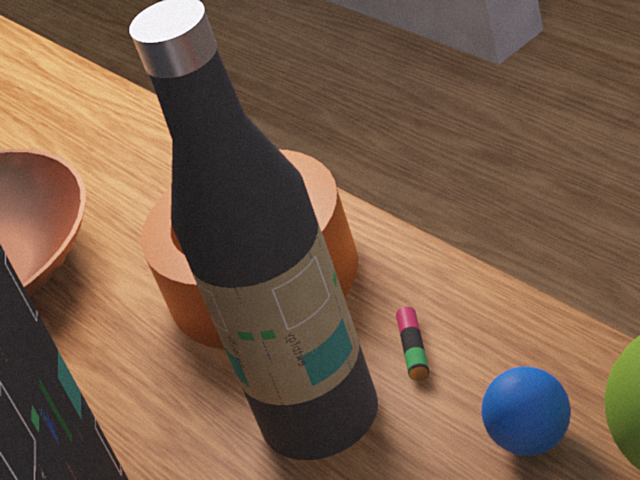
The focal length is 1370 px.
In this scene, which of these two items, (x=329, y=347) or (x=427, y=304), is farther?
(x=427, y=304)

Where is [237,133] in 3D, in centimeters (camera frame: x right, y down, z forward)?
(-3.3, -4.3, 55.5)

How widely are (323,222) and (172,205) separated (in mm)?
143

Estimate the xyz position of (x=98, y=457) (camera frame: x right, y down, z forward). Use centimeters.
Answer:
(-10.1, 9.9, 62.5)

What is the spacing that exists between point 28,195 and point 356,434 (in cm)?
31.1

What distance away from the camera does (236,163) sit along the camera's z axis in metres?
0.556

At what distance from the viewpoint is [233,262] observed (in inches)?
22.54

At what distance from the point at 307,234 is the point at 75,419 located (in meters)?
0.132

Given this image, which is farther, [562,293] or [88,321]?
[562,293]

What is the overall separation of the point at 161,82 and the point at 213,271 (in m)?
0.088

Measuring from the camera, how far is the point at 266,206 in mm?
565

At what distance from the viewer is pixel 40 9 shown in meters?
2.793

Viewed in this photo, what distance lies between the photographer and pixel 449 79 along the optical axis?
7.325ft

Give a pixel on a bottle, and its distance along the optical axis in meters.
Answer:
(255, 247), 0.569 meters

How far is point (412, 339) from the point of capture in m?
0.682

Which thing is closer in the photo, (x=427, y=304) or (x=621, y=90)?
(x=427, y=304)

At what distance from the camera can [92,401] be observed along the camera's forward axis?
0.724 m

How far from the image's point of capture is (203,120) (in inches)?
21.41
